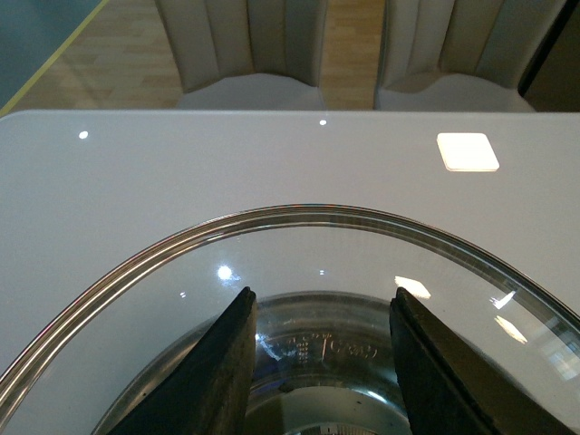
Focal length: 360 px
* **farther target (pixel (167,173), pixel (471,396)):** Pixel (167,173).
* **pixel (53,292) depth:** 38.2 cm.
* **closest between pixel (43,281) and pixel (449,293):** Pixel (449,293).
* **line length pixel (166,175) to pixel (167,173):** 0.4 cm.
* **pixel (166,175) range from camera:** 49.2 cm.
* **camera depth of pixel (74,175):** 49.8 cm.
